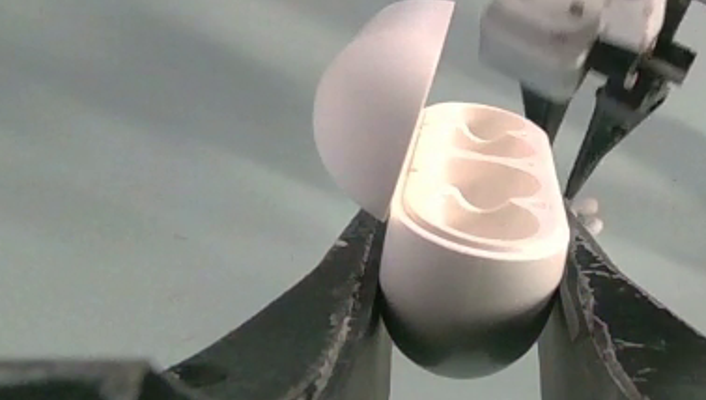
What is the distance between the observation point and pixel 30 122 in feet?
1.819

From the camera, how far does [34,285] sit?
1.603 feet

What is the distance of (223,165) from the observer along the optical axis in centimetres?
55.4

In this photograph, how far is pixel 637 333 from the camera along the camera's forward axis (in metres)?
0.085

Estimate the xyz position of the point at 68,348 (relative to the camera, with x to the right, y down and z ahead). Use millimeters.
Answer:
(-150, 78, 470)

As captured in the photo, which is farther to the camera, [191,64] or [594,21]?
[191,64]

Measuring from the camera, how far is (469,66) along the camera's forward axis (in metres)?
0.640

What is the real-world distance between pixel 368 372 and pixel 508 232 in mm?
25

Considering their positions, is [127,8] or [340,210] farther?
[127,8]

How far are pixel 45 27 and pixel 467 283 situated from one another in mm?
570

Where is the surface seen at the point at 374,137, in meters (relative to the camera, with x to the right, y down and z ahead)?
(0.003, -0.009, 0.121)

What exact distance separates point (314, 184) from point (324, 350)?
470 mm

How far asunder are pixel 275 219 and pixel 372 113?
41.6cm

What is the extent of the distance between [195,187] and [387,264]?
17.32 inches

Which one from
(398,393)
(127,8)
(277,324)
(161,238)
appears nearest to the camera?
(277,324)

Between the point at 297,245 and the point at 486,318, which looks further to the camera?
the point at 297,245

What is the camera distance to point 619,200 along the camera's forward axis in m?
0.582

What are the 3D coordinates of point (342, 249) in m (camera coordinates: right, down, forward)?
(-0.001, 0.007, 0.123)

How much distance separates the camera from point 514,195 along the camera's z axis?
107 mm

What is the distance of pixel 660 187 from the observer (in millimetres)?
594

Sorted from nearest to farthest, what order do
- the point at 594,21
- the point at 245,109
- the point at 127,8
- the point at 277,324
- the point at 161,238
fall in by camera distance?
the point at 277,324 < the point at 594,21 < the point at 161,238 < the point at 245,109 < the point at 127,8

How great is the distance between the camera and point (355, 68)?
0.401 feet
